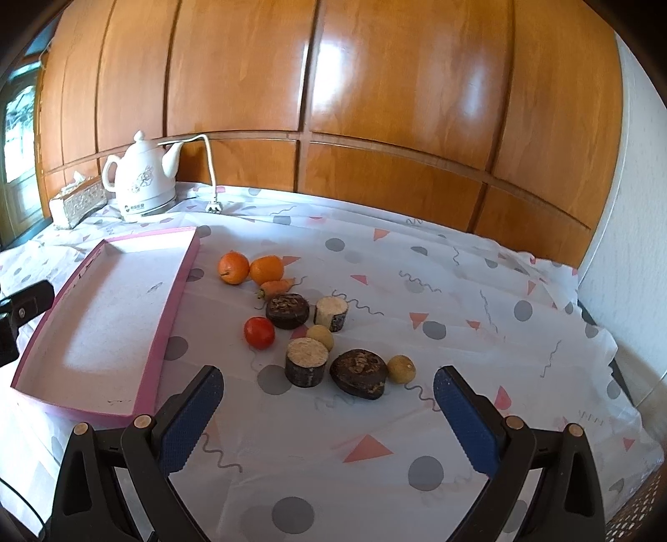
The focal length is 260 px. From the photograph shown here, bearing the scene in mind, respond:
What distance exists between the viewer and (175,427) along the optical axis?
0.063 m

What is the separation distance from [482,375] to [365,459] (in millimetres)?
161

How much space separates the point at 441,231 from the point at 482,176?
15.4 centimetres

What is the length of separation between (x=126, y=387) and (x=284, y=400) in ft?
0.470

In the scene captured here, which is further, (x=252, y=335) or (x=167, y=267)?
(x=167, y=267)

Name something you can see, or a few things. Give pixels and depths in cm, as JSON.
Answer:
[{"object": "red tomato", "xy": [259, 332], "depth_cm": 22.2}, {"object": "small carrot", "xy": [277, 287], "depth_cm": 28.2}, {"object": "patterned cloth", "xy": [459, 334], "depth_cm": 27.9}]

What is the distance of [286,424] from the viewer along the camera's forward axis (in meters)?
0.173

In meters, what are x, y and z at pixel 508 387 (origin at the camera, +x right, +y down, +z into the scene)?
(0.200, 0.107, 0.217)

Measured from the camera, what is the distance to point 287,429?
0.560ft

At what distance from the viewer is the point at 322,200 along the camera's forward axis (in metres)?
0.503

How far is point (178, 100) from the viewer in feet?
1.362

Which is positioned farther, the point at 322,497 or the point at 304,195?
the point at 304,195

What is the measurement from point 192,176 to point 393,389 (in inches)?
24.92

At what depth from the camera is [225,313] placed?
0.258m

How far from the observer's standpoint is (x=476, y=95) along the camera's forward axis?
0.318m

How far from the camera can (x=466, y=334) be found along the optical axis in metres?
0.279

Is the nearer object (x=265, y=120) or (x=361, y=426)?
(x=361, y=426)

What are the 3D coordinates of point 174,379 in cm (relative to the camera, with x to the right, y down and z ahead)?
(-13.2, 7.7, 18.3)
